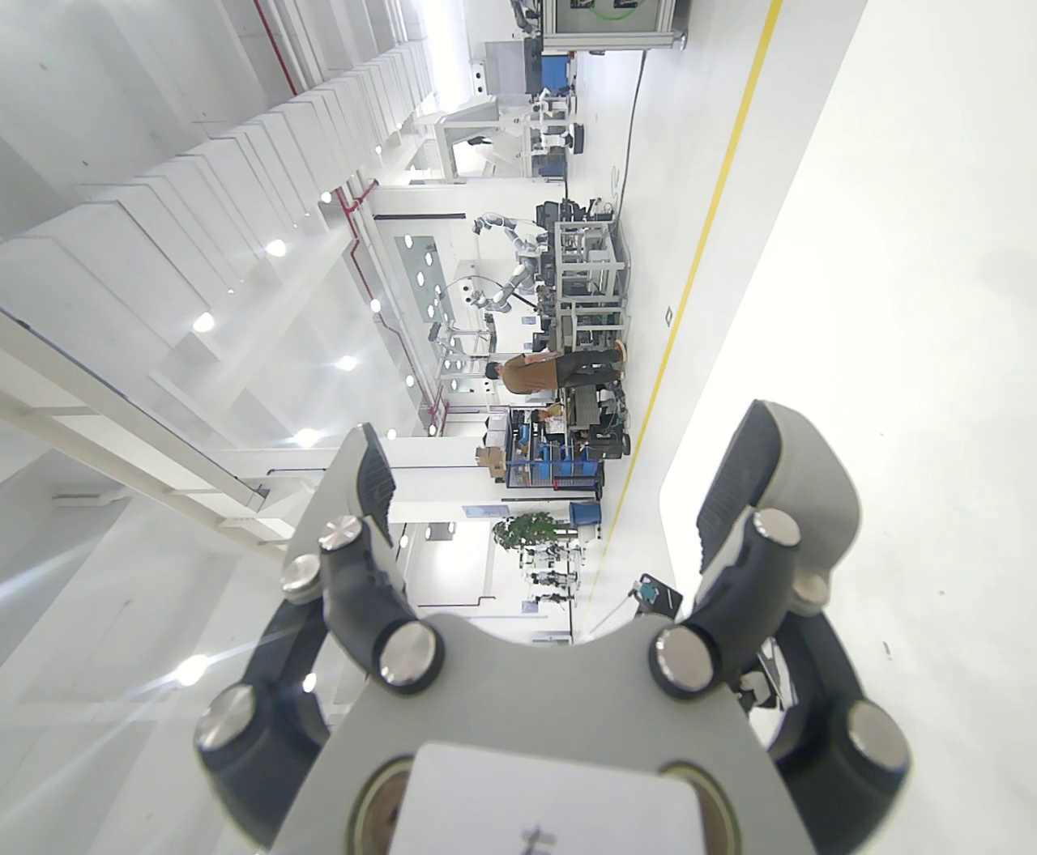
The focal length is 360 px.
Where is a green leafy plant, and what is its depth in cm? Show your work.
Pixel: (527, 529)
Edges: (494, 537), (555, 524)
Size in pixels = sqrt((555 - 494)^2 + (537 - 524)^2) = 62 px
Real size ≈ 108.6 cm
Distance from the camera = focal length * real size / size in pixels = 360 * 108.6 / 62 = 630.6 cm
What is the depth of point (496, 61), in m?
5.641
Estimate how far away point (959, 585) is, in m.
0.227
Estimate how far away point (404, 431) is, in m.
7.175
